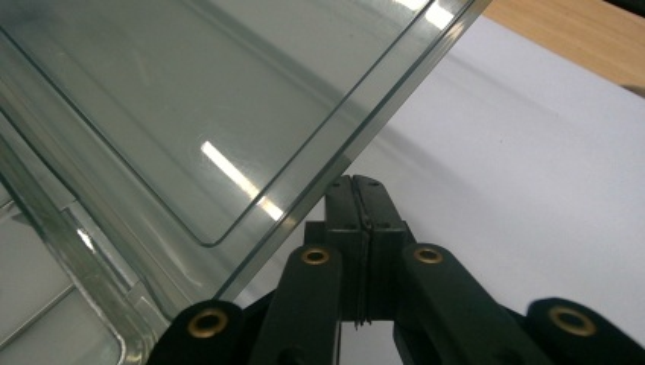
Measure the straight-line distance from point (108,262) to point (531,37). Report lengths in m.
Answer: approx. 0.255 meters
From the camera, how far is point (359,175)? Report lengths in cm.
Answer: approx. 11.7 centimeters
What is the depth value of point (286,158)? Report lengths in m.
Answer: approx. 0.132 meters
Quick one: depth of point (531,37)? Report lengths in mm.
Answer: approx. 206 millimeters
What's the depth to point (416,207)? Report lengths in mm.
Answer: approx. 132 millimeters
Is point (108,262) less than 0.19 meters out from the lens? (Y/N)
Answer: Y
